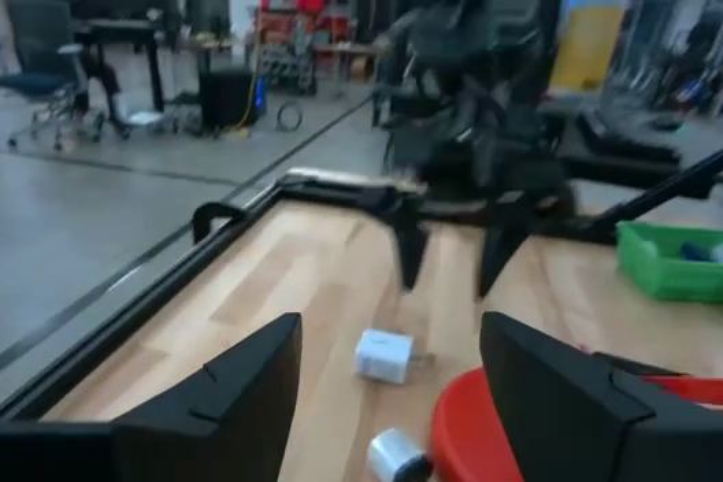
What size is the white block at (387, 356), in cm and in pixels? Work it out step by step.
Actual size ≈ 4.4 cm
Edge pixels: (357, 351), (409, 361)
Size in the image = √((409 − 357)² + (361 − 351)²) = 53 px
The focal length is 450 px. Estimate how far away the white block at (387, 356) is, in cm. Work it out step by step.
Depth = focal length × actual size / size in the image = 450 × 4.4 / 53 = 37.4 cm
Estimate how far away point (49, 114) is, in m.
3.68
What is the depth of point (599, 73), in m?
0.93
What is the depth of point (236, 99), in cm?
404.7
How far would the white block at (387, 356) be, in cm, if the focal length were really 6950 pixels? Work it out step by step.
Depth = focal length × actual size / size in the image = 6950 × 4.4 / 53 = 577.0 cm
